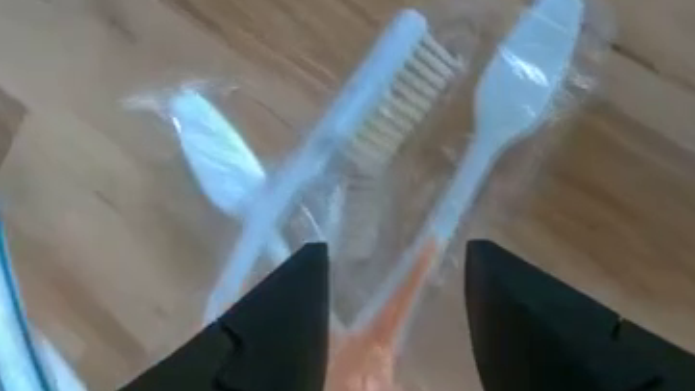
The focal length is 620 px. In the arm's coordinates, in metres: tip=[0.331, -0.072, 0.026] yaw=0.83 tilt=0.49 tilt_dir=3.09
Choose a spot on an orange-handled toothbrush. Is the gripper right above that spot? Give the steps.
Orange-handled toothbrush: pixel (501, 126)
Going straight down, the gripper lands at: (441, 238)
Error right in the image ≈ 0.013 m
Error up in the image ≈ 0.026 m
Image right, in the arm's axes = (cos(yaw), sin(yaw)) = (cos(0.83), sin(0.83)) = (0.675, 0.738)
Image up, in the arm's axes = (-sin(yaw), cos(yaw)) = (-0.738, 0.675)
Move = error right × image right + error up × image up = 0.013 × (0.675, 0.738) + 0.026 × (-0.738, 0.675) = (-0.010, 0.027) m
New position = tip + move = (0.331, -0.072) + (-0.010, 0.027) = (0.321, -0.045) m
Length of the move = √((-0.010)² + 0.027²) = 0.029 m
Lined up (within 0.02 m)? 0.029 ≥ 0.02, so no
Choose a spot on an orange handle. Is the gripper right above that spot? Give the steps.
Orange handle: pixel (370, 374)
Going straight down, the gripper lands at: (441, 238)
Error right in the image ≈ -0.017 m
Error up in the image ≈ -0.032 m
Image right, in the arm's axes = (cos(yaw), sin(yaw)) = (cos(0.83), sin(0.83)) = (0.675, 0.738)
Image up, in the arm's axes = (-sin(yaw), cos(yaw)) = (-0.738, 0.675)
Move = error right × image right + error up × image up = -0.017 × (0.675, 0.738) + (-0.032) × (-0.738, 0.675) = (0.012, -0.034) m
New position = tip + move = (0.331, -0.072) + (0.012, -0.034) = (0.343, -0.106) m
Length of the move = √(0.012² + (-0.034)²) = 0.036 m
Lined up (within 0.02 m)? 0.036 ≥ 0.02, so no
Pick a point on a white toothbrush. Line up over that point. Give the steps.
White toothbrush: pixel (335, 126)
Going straight down, the gripper lands at: (441, 238)
Error right in the image ≈ -0.025 m
Error up in the image ≈ 0.026 m
Image right, in the arm's axes = (cos(yaw), sin(yaw)) = (cos(0.83), sin(0.83)) = (0.675, 0.738)
Image up, in the arm's axes = (-sin(yaw), cos(yaw)) = (-0.738, 0.675)
Move = error right × image right + error up × image up = -0.025 × (0.675, 0.738) + 0.026 × (-0.738, 0.675) = (-0.036, -0.001) m
New position = tip + move = (0.331, -0.072) + (-0.036, -0.001) = (0.295, -0.073) m
Length of the move = √((-0.036)² + (-0.001)²) = 0.036 m
Lined up to begin with (within 0.02 m)? 0.036 ≥ 0.02, so no
